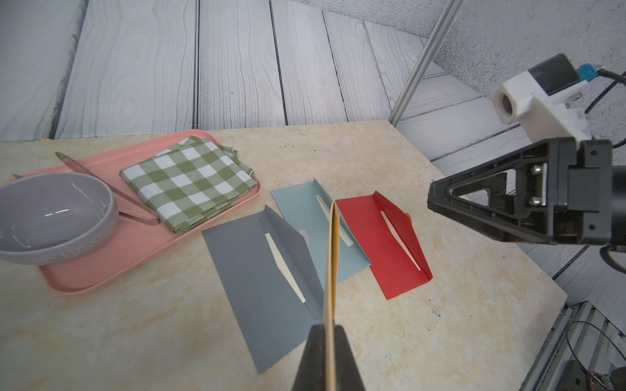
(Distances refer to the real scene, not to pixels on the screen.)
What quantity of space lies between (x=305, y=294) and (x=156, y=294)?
0.200 meters

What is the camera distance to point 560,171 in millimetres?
139

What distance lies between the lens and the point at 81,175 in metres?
0.280

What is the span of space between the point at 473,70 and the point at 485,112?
0.123 m

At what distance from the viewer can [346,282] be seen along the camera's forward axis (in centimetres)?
37.3

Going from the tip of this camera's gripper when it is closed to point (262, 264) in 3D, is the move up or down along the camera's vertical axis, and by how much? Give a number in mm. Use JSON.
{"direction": "down", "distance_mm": 35}

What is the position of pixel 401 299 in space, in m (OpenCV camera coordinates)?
(0.142, 0.153, 0.387)

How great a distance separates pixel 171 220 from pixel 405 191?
1.723 feet

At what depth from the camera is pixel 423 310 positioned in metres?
0.388

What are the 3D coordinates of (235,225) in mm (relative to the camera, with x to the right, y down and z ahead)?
(-147, 30, 376)

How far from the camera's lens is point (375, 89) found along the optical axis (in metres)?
0.727

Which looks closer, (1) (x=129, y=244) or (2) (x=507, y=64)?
(1) (x=129, y=244)

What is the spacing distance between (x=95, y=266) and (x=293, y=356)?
0.908ft

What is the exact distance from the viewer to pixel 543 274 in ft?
1.805

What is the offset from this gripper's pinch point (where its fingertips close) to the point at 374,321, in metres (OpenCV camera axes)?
(0.086, 0.119, 0.254)

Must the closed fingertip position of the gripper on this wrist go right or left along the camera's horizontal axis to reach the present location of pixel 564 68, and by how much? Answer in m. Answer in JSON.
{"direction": "right", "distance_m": 0.183}

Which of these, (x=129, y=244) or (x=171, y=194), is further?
(x=171, y=194)

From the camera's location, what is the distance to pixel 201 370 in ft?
0.832

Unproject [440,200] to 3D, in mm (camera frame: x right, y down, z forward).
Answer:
(97, -5, 177)

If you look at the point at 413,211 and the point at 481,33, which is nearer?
the point at 413,211

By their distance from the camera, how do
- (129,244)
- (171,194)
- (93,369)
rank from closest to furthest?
(93,369) → (129,244) → (171,194)

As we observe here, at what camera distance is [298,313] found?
0.321 metres

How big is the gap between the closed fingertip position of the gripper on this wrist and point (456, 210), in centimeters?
14.1

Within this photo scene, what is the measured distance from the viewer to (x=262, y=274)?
34.1 centimetres

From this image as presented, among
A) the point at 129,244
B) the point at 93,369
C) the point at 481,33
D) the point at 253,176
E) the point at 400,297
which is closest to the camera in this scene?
the point at 93,369

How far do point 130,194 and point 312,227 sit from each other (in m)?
0.302

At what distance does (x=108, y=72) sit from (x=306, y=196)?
1.310ft
